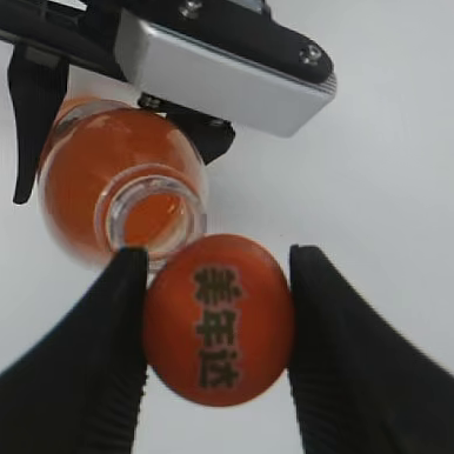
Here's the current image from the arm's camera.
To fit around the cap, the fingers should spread 3 centimetres.
